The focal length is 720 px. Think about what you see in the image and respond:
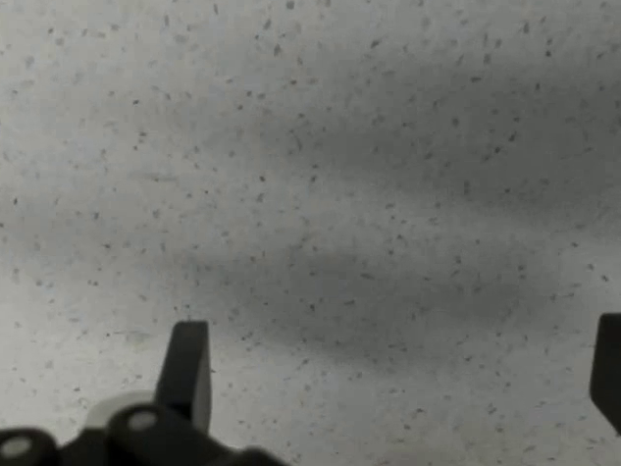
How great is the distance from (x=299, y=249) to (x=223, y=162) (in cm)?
4.5

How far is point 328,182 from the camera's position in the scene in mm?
264

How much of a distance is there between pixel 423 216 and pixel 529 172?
0.041 metres

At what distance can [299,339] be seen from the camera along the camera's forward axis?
293 millimetres

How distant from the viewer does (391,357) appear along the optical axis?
0.298 meters

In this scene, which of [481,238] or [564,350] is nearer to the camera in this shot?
[481,238]

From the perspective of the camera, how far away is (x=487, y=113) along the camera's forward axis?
0.839 feet

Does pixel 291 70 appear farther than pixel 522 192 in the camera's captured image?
No

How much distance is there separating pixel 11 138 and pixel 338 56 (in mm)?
119

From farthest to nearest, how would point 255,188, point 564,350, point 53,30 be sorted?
1. point 564,350
2. point 255,188
3. point 53,30

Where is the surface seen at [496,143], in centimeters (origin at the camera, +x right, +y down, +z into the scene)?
(6.6, -3.2, 26.1)

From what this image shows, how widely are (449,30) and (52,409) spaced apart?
0.222 m

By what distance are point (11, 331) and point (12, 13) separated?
0.126 meters

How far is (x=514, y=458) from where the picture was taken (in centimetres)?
32.5

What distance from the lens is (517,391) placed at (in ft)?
1.012

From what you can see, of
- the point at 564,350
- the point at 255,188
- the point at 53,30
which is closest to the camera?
the point at 53,30

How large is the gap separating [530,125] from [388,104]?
0.167 ft

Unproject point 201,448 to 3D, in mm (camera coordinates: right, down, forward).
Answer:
(-16, 32, 104)

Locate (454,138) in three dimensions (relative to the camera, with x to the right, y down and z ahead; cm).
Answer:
(5.1, -3.3, 25.9)

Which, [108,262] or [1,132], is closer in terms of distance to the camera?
[1,132]

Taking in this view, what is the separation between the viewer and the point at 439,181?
26.6cm

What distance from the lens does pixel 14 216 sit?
264 mm

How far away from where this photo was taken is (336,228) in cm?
27.2
